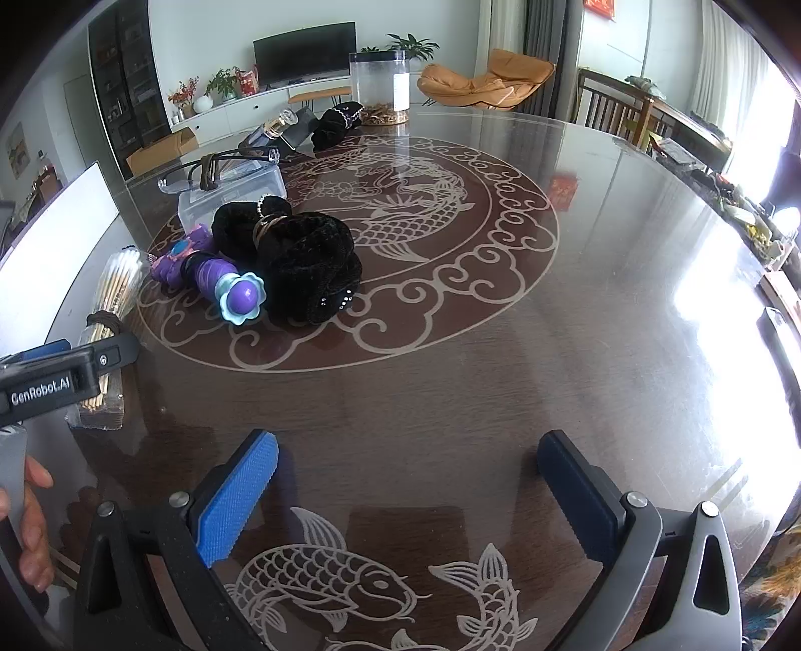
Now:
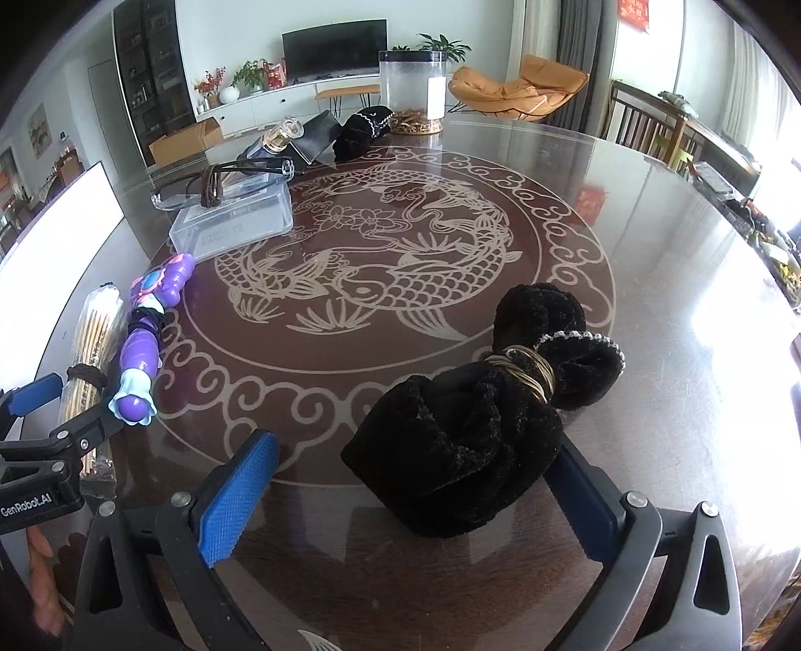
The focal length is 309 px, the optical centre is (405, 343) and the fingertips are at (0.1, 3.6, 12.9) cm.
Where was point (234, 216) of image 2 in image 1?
[233, 194]
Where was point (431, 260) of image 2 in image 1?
[398, 212]
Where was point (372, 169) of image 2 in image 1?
[347, 154]
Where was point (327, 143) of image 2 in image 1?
[306, 135]
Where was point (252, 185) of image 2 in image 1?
[244, 170]
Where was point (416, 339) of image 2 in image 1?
[387, 263]
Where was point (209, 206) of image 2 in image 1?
[208, 189]
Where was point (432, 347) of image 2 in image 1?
[400, 267]
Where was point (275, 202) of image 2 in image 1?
[270, 179]
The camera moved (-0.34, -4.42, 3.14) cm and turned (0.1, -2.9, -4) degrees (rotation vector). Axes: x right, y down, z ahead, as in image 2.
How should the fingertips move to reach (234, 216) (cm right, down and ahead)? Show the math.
In image 1: (233, 194)
Lens distortion: too large to triangulate
Depth by eye ≈ 16.7 cm
Right of the camera ≈ -11.3 cm
Down from the camera ≈ -8.3 cm
Offset = (right, down, depth) - fingertips = (-11.3, -8.3, 16.7) - (0.1, 3.6, 12.9) = (-11.4, -11.9, 3.8) cm
Between the fingers? no
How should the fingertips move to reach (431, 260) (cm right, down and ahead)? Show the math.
In image 1: (398, 212)
Lens distortion: too large to triangulate
Depth by eye ≈ 17.3 cm
Right of the camera ≈ 1.5 cm
Down from the camera ≈ -4.8 cm
Offset = (right, down, depth) - fingertips = (1.5, -4.8, 17.3) - (0.1, 3.6, 12.9) = (1.4, -8.4, 4.4) cm
Between the fingers? no
